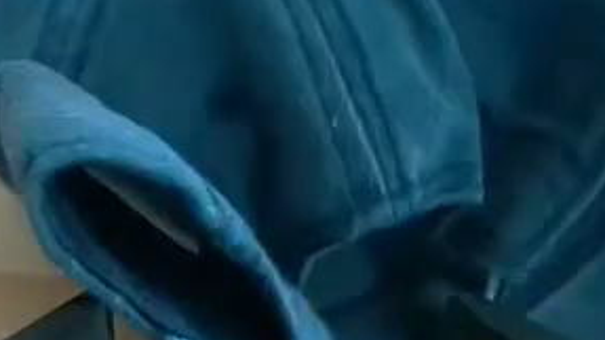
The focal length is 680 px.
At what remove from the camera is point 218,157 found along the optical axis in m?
0.144

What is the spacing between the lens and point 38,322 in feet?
0.281

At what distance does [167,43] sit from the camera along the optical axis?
0.142 metres

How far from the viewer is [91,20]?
0.139m

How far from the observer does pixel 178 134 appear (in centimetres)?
14.2

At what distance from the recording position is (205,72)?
0.143m

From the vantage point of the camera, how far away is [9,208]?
146mm

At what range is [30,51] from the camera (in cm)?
13.5

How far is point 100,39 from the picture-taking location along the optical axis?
0.139 metres
